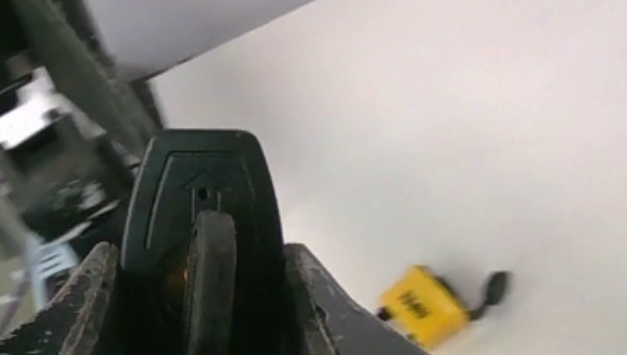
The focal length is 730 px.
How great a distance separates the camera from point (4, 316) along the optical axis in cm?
59.0

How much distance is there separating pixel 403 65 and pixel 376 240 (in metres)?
0.200

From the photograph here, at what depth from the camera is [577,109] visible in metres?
0.594

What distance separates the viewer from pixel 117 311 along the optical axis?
120 mm

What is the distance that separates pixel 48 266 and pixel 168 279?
547mm

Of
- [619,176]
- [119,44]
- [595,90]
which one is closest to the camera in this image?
[619,176]

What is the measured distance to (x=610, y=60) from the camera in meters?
0.621

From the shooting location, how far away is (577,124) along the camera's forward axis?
583 millimetres

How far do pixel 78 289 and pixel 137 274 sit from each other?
13 millimetres

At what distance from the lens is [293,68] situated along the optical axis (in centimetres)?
72.8

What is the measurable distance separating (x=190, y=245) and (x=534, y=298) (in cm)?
41.0

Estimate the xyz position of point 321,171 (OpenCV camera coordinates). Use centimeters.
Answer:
(0.4, -0.5, 62.1)

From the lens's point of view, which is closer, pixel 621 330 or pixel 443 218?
pixel 621 330

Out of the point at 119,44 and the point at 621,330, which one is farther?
the point at 119,44

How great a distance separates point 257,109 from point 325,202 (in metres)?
0.149

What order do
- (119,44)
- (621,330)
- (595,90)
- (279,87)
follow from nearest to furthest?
(621,330), (595,90), (279,87), (119,44)

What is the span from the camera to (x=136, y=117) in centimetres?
19.7

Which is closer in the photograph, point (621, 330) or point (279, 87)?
point (621, 330)

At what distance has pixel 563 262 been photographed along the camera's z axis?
50.3cm

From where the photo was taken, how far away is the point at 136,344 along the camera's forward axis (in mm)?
120

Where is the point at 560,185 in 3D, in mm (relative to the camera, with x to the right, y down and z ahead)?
(172, 5, 548)

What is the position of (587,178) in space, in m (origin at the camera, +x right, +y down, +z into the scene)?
(0.190, 0.001, 0.546)

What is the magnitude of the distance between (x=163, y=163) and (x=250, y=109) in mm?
582
